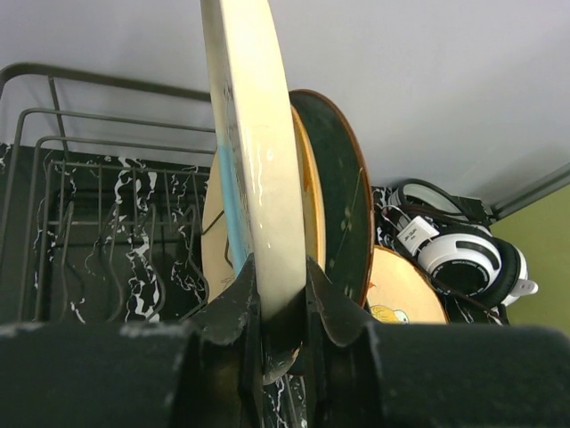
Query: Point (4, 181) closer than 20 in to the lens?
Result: yes
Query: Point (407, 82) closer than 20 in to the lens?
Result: yes
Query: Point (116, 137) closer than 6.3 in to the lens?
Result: no
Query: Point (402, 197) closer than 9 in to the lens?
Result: no
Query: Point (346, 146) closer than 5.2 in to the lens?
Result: no
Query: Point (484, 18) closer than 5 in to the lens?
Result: no
